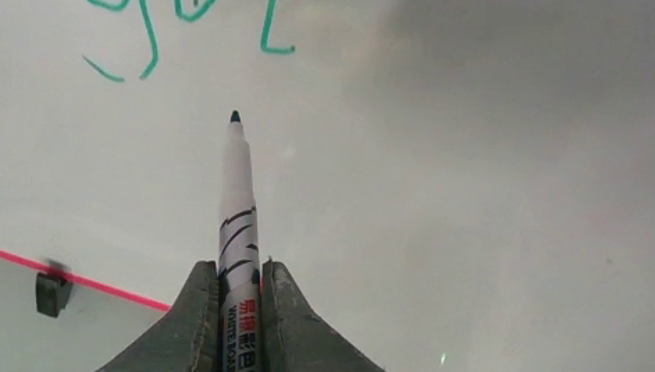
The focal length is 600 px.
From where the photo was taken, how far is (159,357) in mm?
83

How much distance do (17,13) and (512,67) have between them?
193 mm

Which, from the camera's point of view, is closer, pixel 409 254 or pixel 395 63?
pixel 395 63

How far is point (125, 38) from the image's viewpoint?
232 millimetres

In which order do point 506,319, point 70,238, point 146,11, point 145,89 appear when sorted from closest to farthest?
point 146,11
point 145,89
point 506,319
point 70,238

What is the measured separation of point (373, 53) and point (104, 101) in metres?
0.117

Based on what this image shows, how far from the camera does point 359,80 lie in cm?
22.9

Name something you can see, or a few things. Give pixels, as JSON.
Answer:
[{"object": "marker", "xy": [237, 183]}]

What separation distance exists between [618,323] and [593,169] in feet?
0.273

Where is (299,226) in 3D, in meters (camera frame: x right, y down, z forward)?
(-0.014, 0.019, 0.276)

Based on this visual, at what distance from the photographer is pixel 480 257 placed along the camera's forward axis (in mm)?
268

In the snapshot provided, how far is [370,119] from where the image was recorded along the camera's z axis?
238 millimetres

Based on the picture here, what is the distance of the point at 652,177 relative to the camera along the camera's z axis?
23.4 cm

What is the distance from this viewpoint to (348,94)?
23.3 centimetres

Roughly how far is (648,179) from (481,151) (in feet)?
0.194

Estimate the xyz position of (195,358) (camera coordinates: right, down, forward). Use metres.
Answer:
(-0.019, 0.025, 0.083)

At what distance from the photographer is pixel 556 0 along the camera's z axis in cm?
20.4

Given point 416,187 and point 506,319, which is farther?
point 506,319
